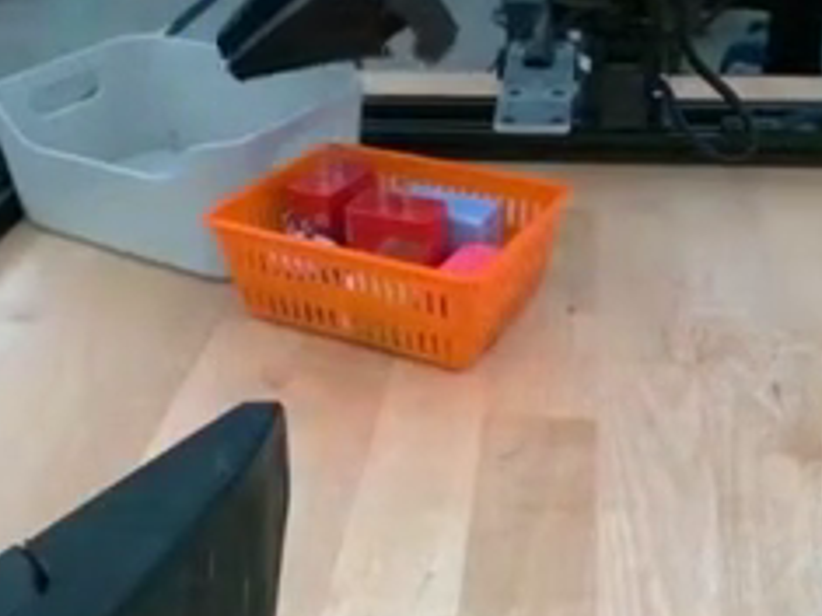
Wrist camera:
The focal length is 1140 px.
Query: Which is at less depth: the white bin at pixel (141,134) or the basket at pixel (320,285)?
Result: the basket
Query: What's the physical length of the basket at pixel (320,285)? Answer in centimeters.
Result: about 16.1 cm
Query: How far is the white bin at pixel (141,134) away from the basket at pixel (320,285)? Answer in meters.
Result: about 0.288 m
